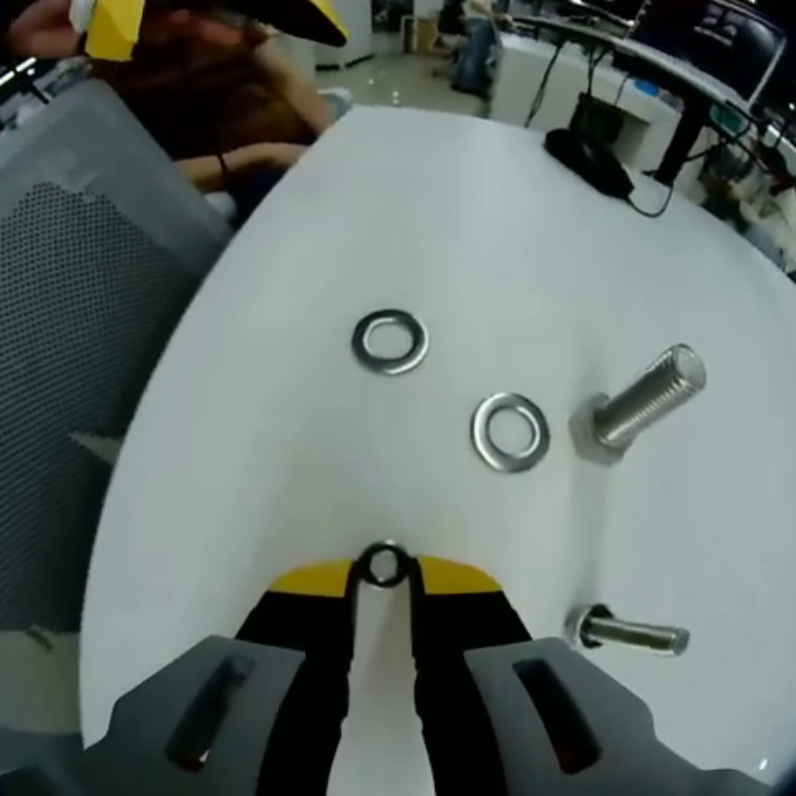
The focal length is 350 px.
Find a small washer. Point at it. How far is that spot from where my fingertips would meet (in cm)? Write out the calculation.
Where the fingertips would meet: pixel (383, 564), depth: about 12.5 cm
Small washer: pixel (393, 365), depth: about 15.8 cm
Ahead = object depth - fingertip depth = 15.8 - 12.5 = 3.3 cm
Right of the fingertips: about 0.6 cm
Down from the fingertips: about -7.9 cm
Straight-line distance = sqrt(ahead^2 + right^2 + down^2) = sqrt(3.3^2 + 0.6^2 + (-7.9)^2) = 8.6 cm
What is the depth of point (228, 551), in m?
0.13
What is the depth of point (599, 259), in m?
0.19
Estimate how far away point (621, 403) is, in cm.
11.4
